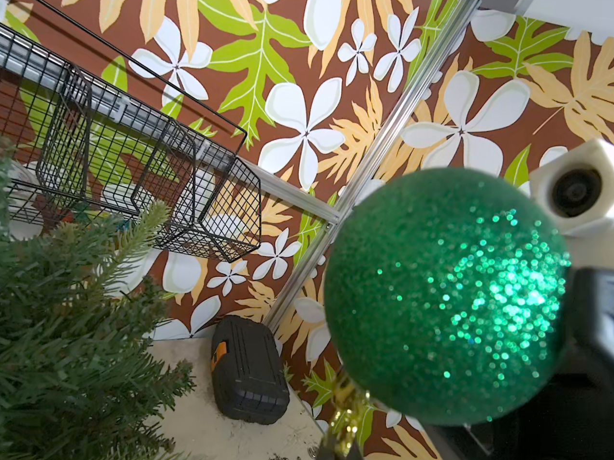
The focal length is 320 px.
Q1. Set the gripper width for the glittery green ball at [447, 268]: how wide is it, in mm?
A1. 45 millimeters

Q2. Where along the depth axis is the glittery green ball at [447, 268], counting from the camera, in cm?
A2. 5.8 centimeters

